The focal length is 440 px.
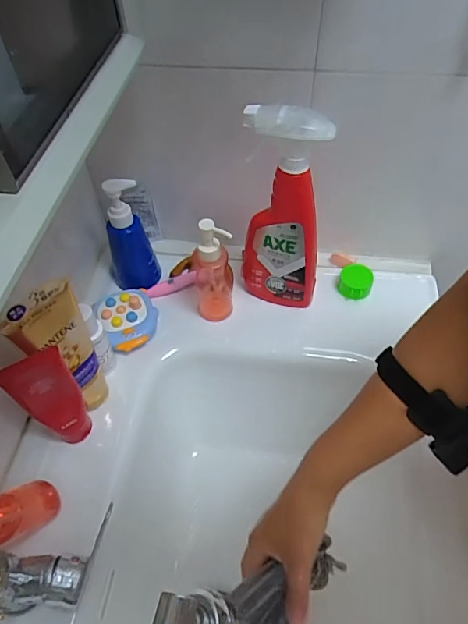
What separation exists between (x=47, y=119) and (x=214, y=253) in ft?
0.698

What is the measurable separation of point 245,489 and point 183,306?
262 mm

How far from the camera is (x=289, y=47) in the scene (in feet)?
1.641

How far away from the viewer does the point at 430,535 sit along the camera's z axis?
479 millimetres

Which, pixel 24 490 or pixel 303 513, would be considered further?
pixel 24 490

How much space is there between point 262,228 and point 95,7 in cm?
26.7

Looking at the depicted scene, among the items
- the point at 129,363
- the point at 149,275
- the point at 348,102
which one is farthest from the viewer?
the point at 149,275

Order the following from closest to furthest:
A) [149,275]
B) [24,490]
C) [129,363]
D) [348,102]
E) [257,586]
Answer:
[257,586] < [24,490] < [348,102] < [129,363] < [149,275]

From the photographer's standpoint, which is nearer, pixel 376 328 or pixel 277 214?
pixel 277 214

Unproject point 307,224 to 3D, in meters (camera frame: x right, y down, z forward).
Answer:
(0.084, -0.100, 0.501)

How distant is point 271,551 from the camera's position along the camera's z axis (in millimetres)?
398

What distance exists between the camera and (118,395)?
569 millimetres

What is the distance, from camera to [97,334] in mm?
508

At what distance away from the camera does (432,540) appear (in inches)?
18.76

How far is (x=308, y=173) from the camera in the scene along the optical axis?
1.491 feet

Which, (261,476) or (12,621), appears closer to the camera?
(12,621)

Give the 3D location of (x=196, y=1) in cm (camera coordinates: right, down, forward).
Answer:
(-3.8, -32.1, 45.2)

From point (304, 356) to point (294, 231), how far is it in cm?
17.2

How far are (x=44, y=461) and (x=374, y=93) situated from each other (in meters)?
0.559

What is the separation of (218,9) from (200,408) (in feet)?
1.526

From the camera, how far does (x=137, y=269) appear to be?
0.614 metres

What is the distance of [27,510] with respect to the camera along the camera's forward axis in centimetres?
42.6

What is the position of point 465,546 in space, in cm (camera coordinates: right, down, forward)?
(24.6, 24.9, 46.6)
